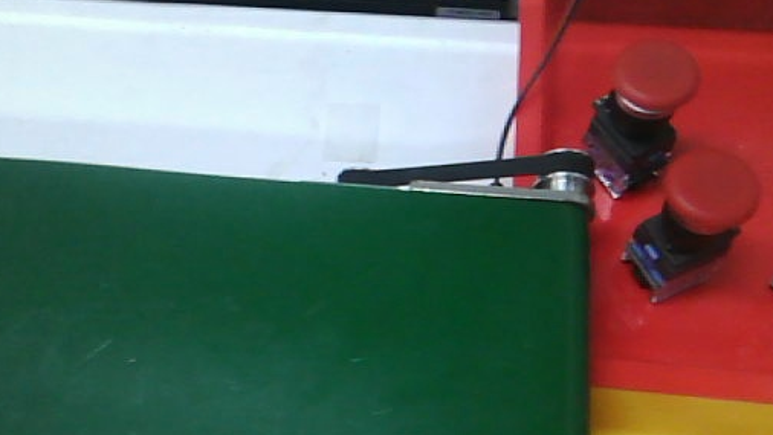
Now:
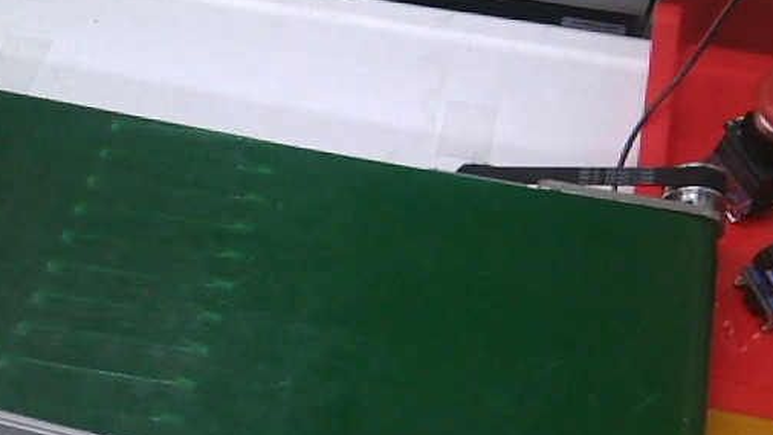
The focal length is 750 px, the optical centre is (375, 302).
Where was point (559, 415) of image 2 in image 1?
[447, 419]
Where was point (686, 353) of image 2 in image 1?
[565, 340]
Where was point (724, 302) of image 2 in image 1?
[614, 279]
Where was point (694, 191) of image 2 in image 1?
[562, 177]
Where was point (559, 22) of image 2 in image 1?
[433, 12]
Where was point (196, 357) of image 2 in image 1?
[77, 406]
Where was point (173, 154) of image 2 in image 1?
[38, 197]
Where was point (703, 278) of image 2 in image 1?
[576, 263]
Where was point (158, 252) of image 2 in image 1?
[30, 301]
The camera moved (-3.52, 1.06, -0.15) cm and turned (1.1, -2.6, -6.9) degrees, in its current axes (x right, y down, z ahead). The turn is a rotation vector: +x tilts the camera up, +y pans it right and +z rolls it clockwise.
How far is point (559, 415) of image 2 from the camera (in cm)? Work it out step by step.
Same point in image 1: (447, 419)
Lens distortion: small
Corrected for the turn = (447, 419) rotated by (-1.1, 2.6, 6.9) degrees = (466, 444)
Parallax in x = 466 − 559 = -93 px
Pixels from centre = 466 − 375 = 91 px
Depth = (focal length × move right − pixels from centre × move ahead) ÷ parallax = (750 × (-3.52) − 91 × (-0.15)) ÷ (-93) = (-2640 − (-13.65)) ÷ (-93) = -2626.35 ÷ (-93) = 28.2 cm
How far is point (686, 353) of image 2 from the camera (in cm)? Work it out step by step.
Same point in image 1: (565, 340)
Lens distortion: small
Corrected for the turn = (565, 340) rotated by (-1.1, 2.6, 6.9) degrees = (595, 380)
Parallax in x = 595 − 686 = -91 px
Pixels from centre = 595 − 375 = 220 px
Depth = (focal length × move right − pixels from centre × move ahead) ÷ parallax = (750 × (-3.52) − 220 × (-0.15)) ÷ (-91) = (-2640 − (-33)) ÷ (-91) = -2607 ÷ (-91) = 28.6 cm
